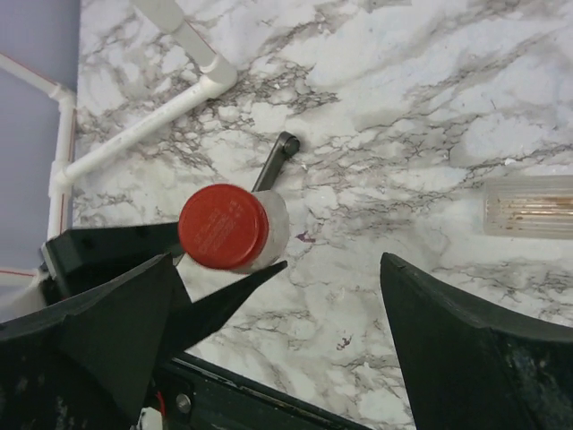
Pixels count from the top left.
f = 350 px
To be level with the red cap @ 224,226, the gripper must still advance 1.5 cm.
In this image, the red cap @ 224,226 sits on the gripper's left.
